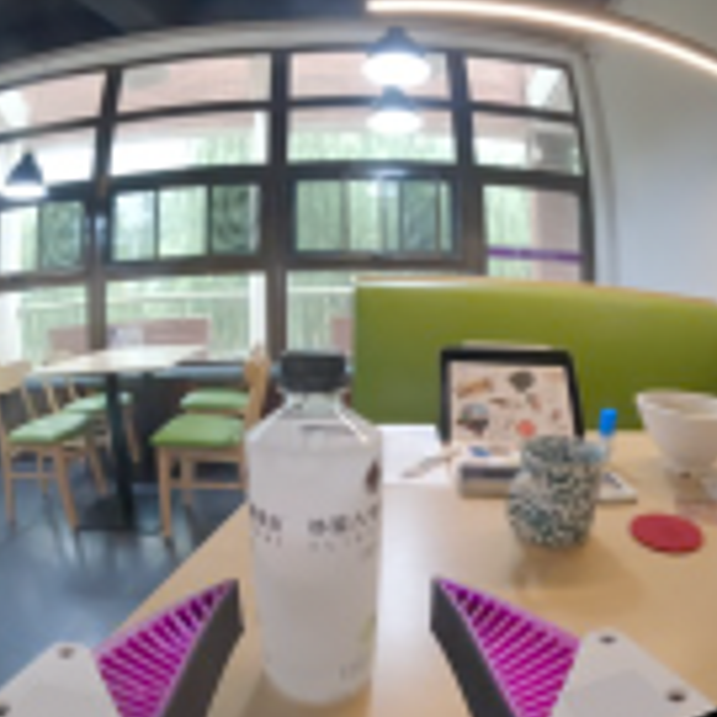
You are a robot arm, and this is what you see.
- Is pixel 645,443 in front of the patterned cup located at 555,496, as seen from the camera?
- No
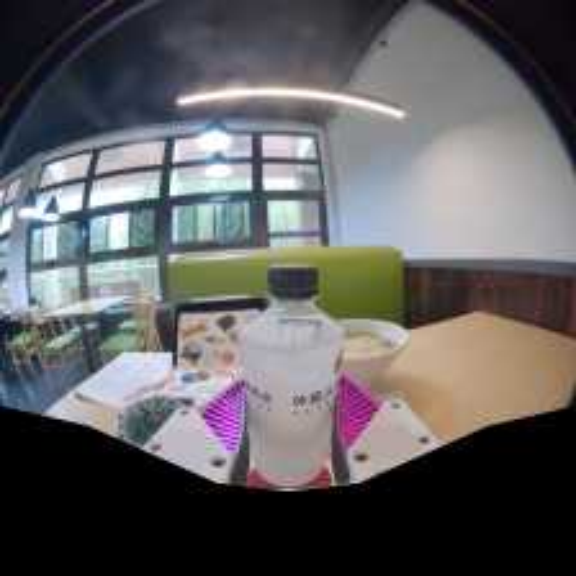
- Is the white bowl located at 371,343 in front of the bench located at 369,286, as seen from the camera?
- Yes
